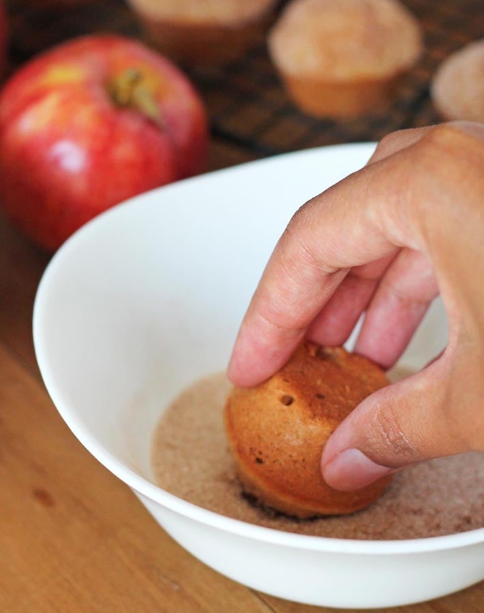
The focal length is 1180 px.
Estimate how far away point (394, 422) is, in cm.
28.0
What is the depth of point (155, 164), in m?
0.431
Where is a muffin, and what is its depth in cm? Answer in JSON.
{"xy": [299, 430], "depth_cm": 31.4}
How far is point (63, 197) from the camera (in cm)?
42.8
